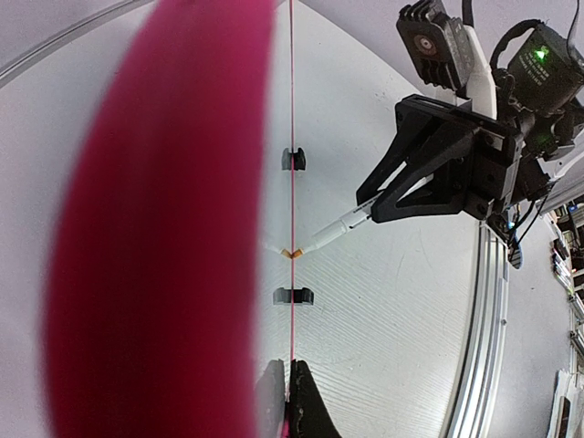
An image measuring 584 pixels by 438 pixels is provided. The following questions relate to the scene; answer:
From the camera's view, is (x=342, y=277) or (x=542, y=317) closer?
(x=342, y=277)

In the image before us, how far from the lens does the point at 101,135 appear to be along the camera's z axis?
0.281 metres

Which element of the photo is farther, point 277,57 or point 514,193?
point 514,193

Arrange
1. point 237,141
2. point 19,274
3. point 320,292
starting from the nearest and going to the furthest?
1. point 19,274
2. point 320,292
3. point 237,141

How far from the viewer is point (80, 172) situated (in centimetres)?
25.8

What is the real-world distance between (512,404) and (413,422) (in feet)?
0.832

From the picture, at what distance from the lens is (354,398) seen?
0.280 metres

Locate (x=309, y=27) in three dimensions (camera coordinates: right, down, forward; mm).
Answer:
(50, -366, 537)

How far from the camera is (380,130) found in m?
0.480

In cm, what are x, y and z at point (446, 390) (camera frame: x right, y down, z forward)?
(21.7, 23.6, 33.0)

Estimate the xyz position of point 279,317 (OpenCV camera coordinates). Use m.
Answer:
(-0.004, 0.099, 0.286)

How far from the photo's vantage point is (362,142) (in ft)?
1.463

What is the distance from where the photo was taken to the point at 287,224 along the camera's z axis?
0.333 meters

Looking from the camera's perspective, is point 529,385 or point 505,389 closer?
point 505,389

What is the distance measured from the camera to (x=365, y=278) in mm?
347

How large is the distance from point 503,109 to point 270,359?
300mm

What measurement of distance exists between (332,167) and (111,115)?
277 millimetres

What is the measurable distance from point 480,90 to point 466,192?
73 millimetres

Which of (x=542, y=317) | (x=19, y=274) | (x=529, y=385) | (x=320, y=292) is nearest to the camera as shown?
(x=19, y=274)

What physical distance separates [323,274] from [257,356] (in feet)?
0.370

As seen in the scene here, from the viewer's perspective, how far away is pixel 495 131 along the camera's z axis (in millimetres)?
168

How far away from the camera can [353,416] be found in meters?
0.270

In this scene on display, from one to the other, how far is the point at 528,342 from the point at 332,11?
81.2cm
